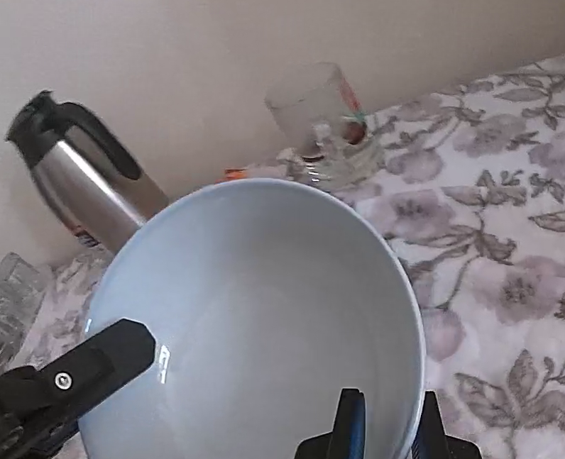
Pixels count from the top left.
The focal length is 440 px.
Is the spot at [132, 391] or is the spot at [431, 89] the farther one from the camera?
The spot at [431, 89]
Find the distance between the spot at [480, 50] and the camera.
46.8 cm
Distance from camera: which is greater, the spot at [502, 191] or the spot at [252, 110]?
The spot at [252, 110]
